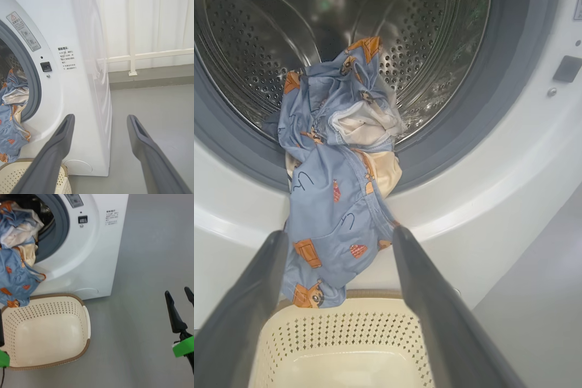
Tell me if the spot at pixel column 373, row 28 is farther away than the spot at pixel column 350, row 160.
a) Yes
b) No
a
The spot at pixel column 233, row 38 closer than 90 centimetres to the lens?
a) Yes
b) No
a
how far away is the spot at pixel column 218, row 170 from the spot at pixel column 350, row 160
a) 6.4 centimetres
b) 9.1 centimetres
c) 13.0 centimetres
c
How far away does the spot at pixel column 200, row 234 sit from the point where this was shot?
a) 43.7 centimetres
b) 24.8 centimetres
c) 77.0 centimetres
d) 135.7 centimetres
b
Estimate depth: the spot at pixel column 262, row 50.
a) 85.7 centimetres
b) 43.8 centimetres
b
Compute the depth of the spot at pixel column 218, row 170 in camera coordinates.
a) 11.2 centimetres
b) 22.8 centimetres
c) 5.6 centimetres
b
What distance separates the spot at pixel column 375, row 201 from the camera?
a) 27.0 centimetres
b) 54.7 centimetres
c) 13.4 centimetres
a
